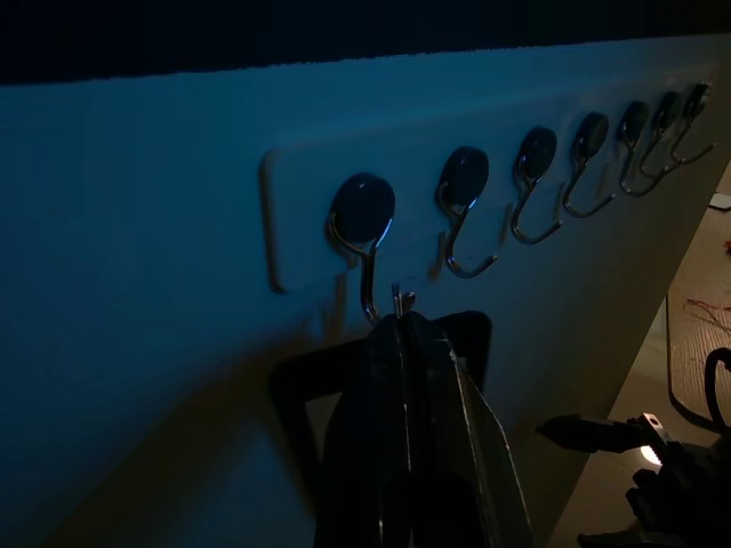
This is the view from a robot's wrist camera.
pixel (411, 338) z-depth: 0.097 meters.
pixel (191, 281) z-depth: 0.107 meters.
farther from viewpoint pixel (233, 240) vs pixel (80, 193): Pixel (233, 240).
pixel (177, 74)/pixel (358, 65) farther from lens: Pixel (358, 65).
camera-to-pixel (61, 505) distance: 0.110 meters.
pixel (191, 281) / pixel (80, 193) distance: 0.030 meters.
